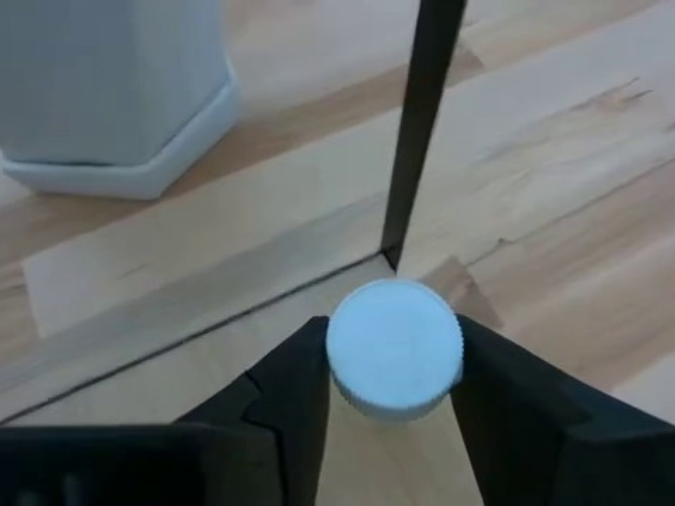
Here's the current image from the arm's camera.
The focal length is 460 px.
Measured at the fingertips, my distance to the white-capped bottle is 2.1 centimetres.
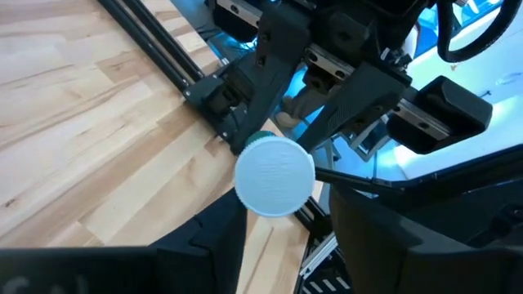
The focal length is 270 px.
Measured at the fingertips, my distance to the white cap is 2.8 centimetres.
